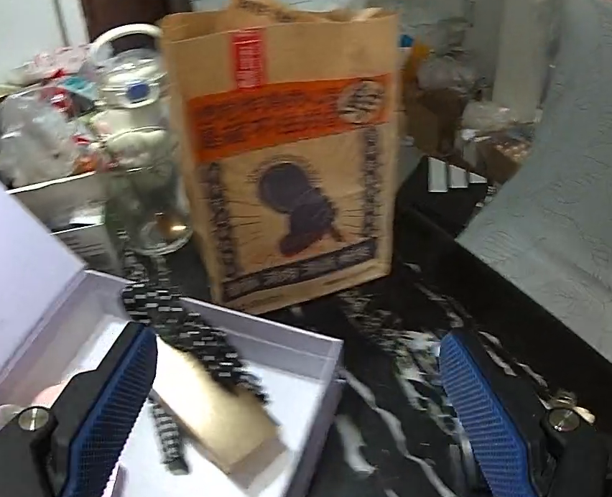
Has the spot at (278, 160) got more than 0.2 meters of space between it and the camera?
yes

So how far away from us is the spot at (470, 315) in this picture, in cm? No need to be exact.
Its depth is about 36 centimeters.

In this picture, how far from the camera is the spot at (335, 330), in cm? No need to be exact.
Its depth is about 36 centimeters.

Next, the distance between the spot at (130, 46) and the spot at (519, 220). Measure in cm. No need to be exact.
My estimate is 73 centimeters.

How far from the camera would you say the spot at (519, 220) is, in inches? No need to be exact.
Maybe 31 inches.

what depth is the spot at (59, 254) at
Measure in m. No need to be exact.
Approximately 0.33 meters.

